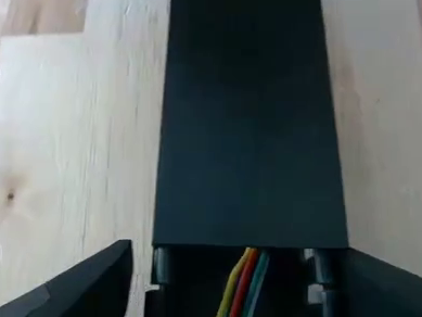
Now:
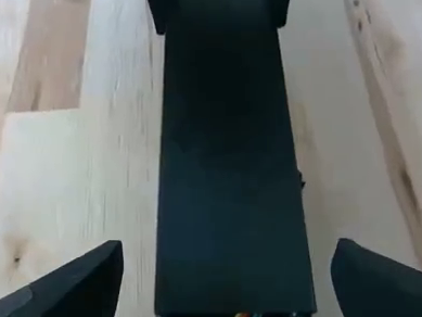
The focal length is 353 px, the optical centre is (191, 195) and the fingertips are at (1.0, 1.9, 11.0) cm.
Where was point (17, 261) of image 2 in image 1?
[11, 198]
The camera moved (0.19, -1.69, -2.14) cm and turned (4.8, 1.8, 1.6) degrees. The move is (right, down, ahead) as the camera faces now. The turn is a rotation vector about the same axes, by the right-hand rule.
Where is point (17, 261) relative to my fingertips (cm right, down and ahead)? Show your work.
Same point in image 1: (11, 198)
Lens distortion: small
Corrected for the turn = (11, 198) rotated by (-4.8, -1.8, -1.6) degrees = (-4, 233)
Parallax in y = 233 - 261 = -28 px
Pixels from centre = 233 - 195 = 38 px
Depth = (focal length * move down - pixels from centre * move ahead) / parallax = (353 * (-1.69) - 38 * (-2.14)) / (-28) = (-596.57 - (-81.32)) / (-28) = -515.25 / (-28) = 18.4 cm
Right of the camera = (x - centre x) * depth / focal length = (17 - 191) * 18.4 / 353 = -9.1 cm
Down from the camera = (y - centre y) * depth / focal length = (261 - 195) * 18.4 / 353 = 3.4 cm
From the fingertips = (right, down, depth) - fingertips = (-9.1, 3.4, 18.4) - (1.0, 1.9, 11.0) = (-10.1, 1.5, 7.4) cm
If I closed now, would that point be between the fingertips? no
